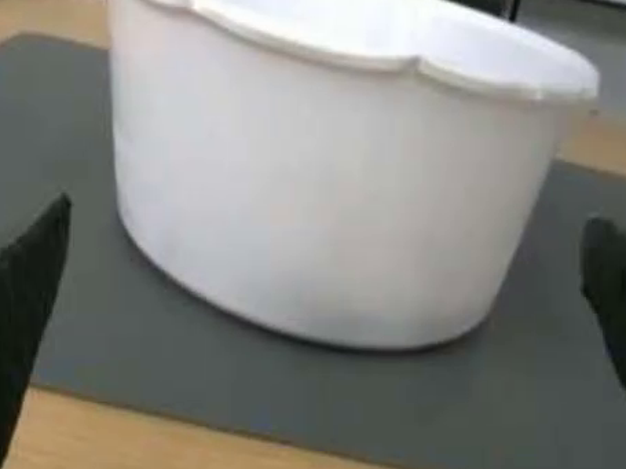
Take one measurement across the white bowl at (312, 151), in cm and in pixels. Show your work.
True size: about 17.5 cm
Edge pixels: (112, 95), (529, 213)
Size in the image = sqrt((529 - 112)^2 + (213 - 95)^2) = 433 px
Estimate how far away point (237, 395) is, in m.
0.245
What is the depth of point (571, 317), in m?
0.345
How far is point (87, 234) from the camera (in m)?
0.313
